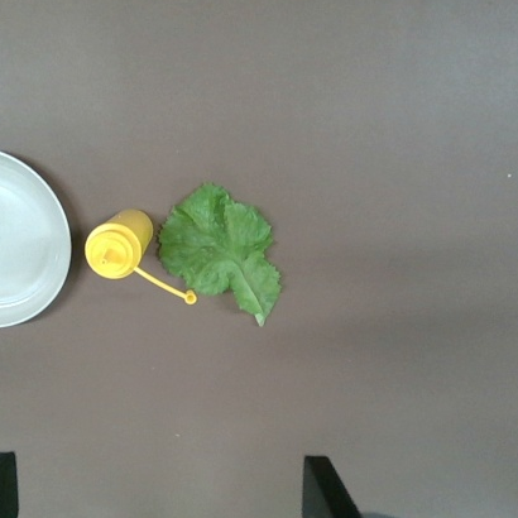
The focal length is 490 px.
TCP correction for the yellow squeeze bottle at pixel (115, 245) ... Left: 5.3 cm, up: 6.7 cm
gripper line to the green lettuce leaf at pixel (214, 236), vertical (wrist cam) ... Up: 7.3 cm
hand lateral shift for the green lettuce leaf at pixel (214, 236) ... Right: 3.4 cm
